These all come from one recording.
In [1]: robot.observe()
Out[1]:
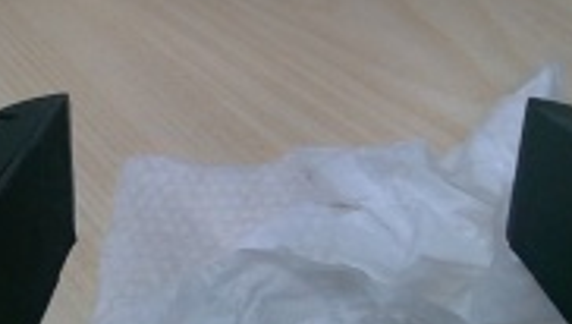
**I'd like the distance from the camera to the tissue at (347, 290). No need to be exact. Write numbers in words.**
Sixteen centimetres.

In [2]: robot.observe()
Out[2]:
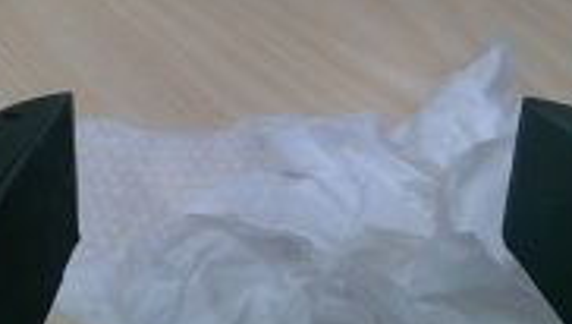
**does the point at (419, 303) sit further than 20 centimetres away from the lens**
No.

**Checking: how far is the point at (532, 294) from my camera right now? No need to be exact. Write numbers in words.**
Fifteen centimetres.

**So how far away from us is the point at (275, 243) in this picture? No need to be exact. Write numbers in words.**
Sixteen centimetres.

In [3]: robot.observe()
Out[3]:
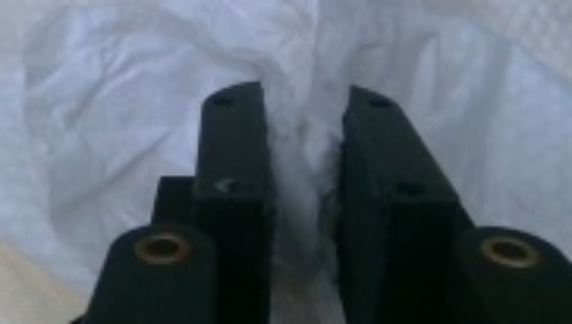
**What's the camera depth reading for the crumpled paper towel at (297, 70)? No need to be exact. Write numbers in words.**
Eleven centimetres.

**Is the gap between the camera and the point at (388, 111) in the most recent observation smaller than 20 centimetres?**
Yes.

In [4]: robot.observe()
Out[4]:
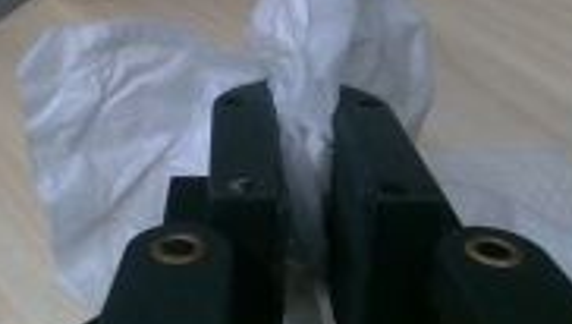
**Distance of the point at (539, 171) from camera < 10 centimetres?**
No.

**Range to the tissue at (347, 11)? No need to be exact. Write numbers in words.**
Eleven centimetres.

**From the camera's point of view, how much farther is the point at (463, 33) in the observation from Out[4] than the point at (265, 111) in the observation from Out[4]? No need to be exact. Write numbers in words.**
Thirteen centimetres.

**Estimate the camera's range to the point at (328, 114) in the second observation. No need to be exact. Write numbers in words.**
Eighteen centimetres.

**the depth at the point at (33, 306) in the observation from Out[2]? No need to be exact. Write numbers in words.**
Eight centimetres.

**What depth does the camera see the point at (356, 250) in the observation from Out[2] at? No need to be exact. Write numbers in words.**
Sixteen centimetres.

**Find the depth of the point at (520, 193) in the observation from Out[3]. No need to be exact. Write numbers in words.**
Eleven centimetres.

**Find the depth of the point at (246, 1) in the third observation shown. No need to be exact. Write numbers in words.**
Twelve centimetres.

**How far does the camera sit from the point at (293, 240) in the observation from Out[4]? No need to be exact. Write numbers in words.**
Ten centimetres.

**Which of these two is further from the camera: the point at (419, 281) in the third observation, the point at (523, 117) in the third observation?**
The point at (523, 117) in the third observation.

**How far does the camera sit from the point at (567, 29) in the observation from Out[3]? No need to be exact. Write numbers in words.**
Fifteen centimetres.

